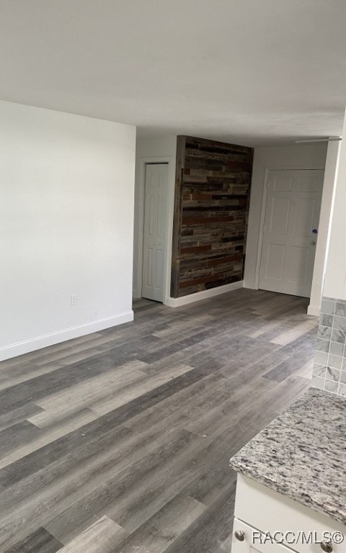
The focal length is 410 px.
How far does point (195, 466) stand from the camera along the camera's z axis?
2.46 m

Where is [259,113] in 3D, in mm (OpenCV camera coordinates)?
(763, -1435, 3600)

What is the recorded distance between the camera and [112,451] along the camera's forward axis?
2.57 metres

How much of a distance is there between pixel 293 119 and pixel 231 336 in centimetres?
238

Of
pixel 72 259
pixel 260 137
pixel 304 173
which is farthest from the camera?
pixel 304 173

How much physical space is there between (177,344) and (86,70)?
281 cm

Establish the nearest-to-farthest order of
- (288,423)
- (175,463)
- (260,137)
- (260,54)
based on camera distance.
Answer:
(288,423)
(260,54)
(175,463)
(260,137)

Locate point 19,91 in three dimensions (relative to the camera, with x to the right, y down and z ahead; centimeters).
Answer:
(-115, -139, 307)

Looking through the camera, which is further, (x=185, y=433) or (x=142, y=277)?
(x=142, y=277)

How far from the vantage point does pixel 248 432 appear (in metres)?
2.82

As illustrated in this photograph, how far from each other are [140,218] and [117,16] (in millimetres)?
4340

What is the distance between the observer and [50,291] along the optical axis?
13.6 ft

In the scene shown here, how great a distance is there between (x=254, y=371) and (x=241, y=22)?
9.56ft

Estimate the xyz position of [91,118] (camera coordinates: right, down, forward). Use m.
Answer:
(-0.83, -1.61, 4.17)

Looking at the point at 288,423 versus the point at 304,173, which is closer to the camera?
the point at 288,423

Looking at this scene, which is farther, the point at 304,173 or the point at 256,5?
the point at 304,173

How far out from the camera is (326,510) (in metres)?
1.06

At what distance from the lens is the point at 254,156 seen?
22.3 ft

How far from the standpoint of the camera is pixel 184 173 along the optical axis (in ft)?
17.9

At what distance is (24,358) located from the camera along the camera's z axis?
386 centimetres

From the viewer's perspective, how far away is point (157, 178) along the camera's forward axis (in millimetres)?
5754

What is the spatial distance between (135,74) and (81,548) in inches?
101

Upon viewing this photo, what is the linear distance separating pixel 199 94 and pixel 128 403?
7.77 feet
